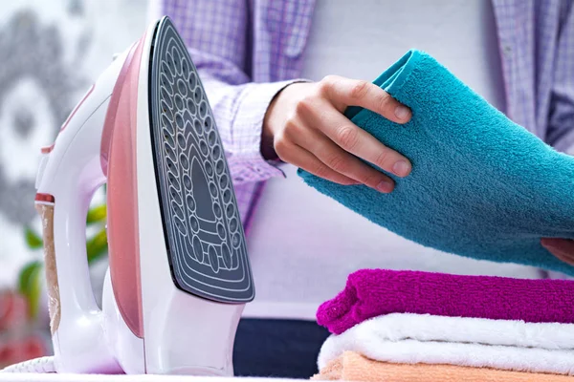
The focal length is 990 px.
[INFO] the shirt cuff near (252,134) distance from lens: 105.0 centimeters
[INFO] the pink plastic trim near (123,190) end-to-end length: 23.0 centimeters
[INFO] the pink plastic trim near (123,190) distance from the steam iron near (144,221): 3.6 centimeters
